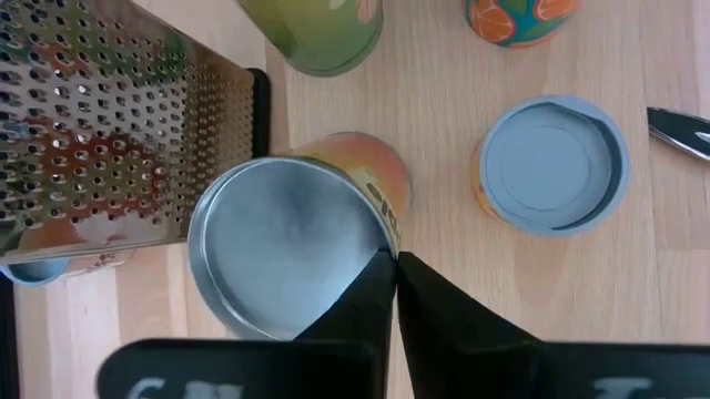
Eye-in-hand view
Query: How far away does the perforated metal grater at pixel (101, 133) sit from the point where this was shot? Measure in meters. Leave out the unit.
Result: 0.143
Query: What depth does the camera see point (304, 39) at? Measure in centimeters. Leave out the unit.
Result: 17.3
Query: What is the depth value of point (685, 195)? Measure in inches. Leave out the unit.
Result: 8.7
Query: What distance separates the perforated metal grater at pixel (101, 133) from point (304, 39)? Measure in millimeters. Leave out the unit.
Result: 97
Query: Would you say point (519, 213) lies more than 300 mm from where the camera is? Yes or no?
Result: no
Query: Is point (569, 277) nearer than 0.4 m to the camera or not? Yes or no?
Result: yes
